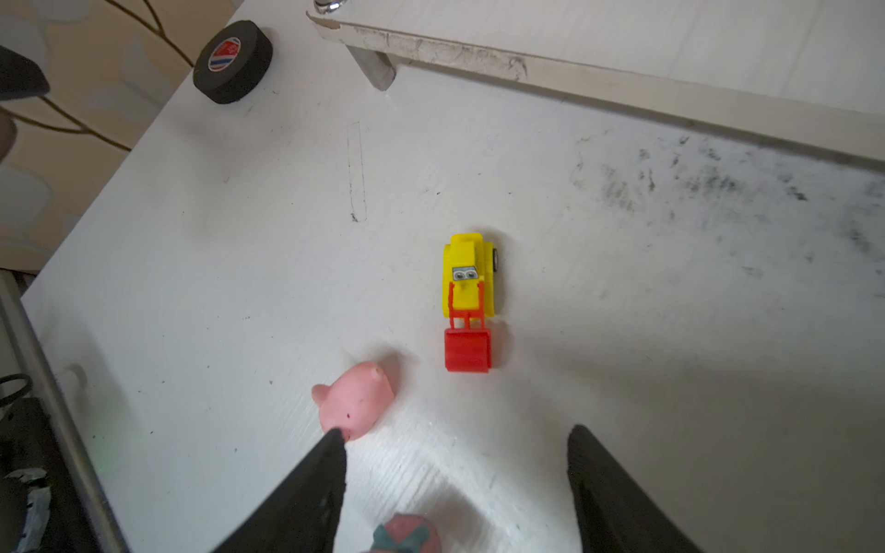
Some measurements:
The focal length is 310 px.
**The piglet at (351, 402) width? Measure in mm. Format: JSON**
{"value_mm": 42}

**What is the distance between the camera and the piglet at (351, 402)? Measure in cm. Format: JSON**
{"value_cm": 16.9}

